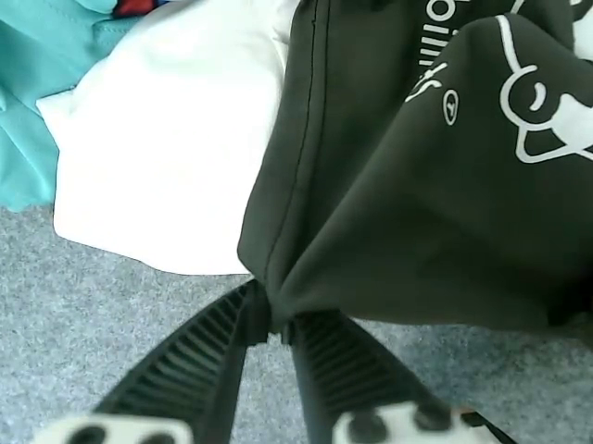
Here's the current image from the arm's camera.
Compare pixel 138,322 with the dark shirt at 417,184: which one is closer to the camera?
That's the dark shirt at 417,184.
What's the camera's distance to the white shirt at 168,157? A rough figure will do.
Maybe 17 cm.
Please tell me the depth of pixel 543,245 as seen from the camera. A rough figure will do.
It's 16 cm away.
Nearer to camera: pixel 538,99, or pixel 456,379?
Pixel 538,99 is in front.
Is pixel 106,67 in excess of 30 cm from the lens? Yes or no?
no
